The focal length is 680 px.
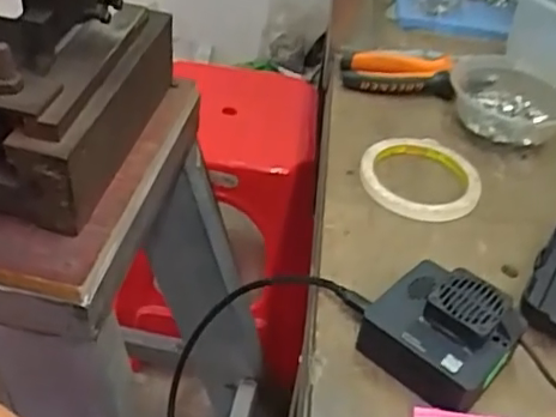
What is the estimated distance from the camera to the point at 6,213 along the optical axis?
0.52 meters

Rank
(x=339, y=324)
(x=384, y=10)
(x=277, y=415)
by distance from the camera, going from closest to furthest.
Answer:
(x=339, y=324), (x=384, y=10), (x=277, y=415)

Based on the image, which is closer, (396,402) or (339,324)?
(396,402)

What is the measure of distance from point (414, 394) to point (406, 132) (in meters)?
0.26

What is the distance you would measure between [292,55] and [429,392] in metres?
1.34

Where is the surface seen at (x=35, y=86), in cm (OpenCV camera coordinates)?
(-17.4, -8.7, 48.9)

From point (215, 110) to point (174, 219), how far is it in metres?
0.28

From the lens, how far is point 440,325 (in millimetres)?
395

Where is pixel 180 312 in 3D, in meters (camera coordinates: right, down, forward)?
(-0.137, 0.146, 0.954)

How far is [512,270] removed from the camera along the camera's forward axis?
484 mm

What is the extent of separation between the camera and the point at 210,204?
2.552 ft

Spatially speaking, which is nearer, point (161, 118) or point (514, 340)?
point (514, 340)

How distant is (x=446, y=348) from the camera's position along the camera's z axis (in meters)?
0.39

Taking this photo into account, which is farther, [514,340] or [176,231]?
[176,231]

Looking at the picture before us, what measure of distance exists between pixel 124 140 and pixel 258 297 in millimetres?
555

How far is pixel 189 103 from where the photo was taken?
0.65 metres

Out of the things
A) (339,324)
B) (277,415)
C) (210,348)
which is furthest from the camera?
(277,415)

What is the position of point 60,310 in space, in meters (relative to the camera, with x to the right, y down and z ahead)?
(-0.161, 0.076, 0.505)

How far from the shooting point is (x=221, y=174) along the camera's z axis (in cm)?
96.8

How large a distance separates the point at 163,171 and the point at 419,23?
0.35m

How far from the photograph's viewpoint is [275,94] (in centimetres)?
101.8

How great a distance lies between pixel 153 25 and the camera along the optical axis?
0.62 meters

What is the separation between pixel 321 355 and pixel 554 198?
262 millimetres
